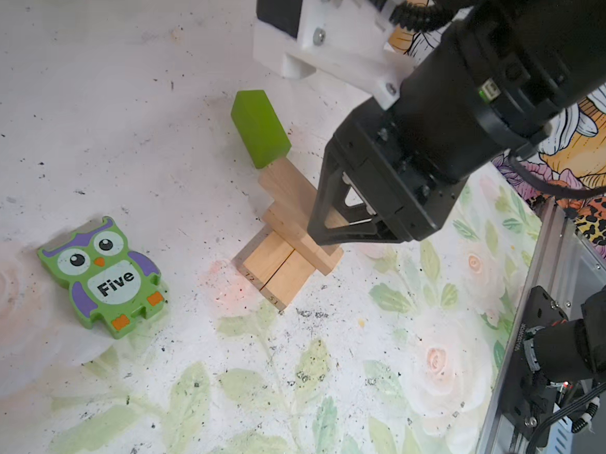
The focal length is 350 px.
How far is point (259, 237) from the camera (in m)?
0.32
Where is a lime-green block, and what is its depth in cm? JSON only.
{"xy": [255, 120], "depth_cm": 32.2}
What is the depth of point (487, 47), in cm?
13.7
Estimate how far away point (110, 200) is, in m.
0.27
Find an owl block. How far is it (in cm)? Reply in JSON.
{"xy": [110, 278], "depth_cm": 23.3}
